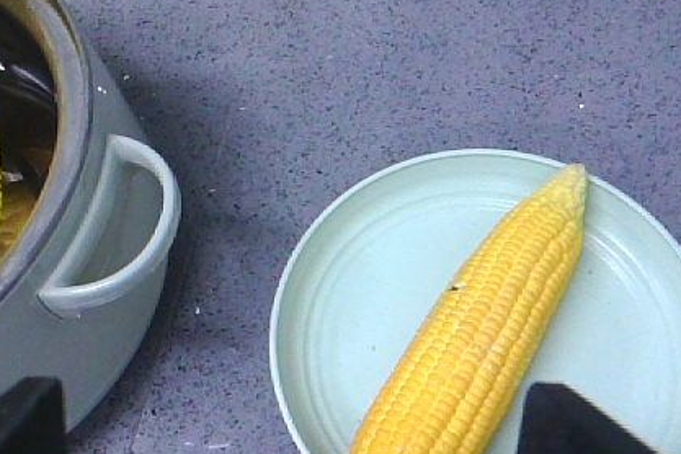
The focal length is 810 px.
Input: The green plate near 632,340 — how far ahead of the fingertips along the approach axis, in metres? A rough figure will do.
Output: 0.22 metres.
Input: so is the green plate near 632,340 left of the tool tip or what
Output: No.
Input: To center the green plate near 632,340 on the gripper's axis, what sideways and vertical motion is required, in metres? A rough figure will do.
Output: 0.15 metres right, 0.11 metres down.
